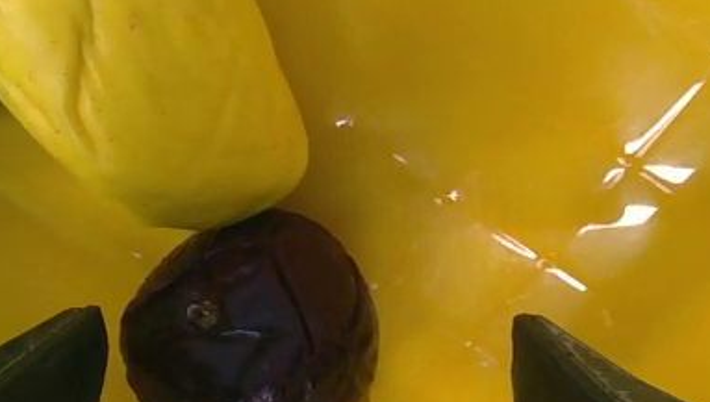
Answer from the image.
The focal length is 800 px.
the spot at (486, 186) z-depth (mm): 168
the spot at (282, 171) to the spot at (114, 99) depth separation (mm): 26
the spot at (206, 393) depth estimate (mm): 145
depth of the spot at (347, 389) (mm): 155
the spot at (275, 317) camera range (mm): 146
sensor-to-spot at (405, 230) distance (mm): 176
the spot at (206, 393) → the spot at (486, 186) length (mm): 70
